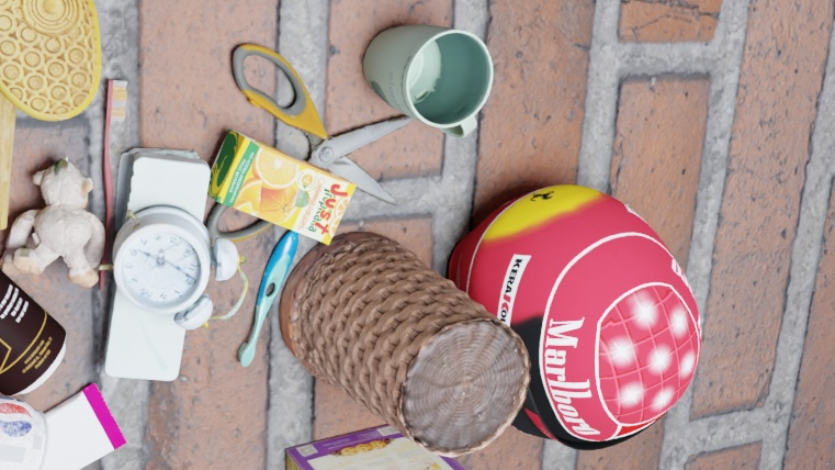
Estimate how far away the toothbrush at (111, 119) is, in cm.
84.6
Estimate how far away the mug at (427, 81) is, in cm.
88.7
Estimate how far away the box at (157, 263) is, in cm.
85.9
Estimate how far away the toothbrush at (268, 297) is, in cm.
93.1
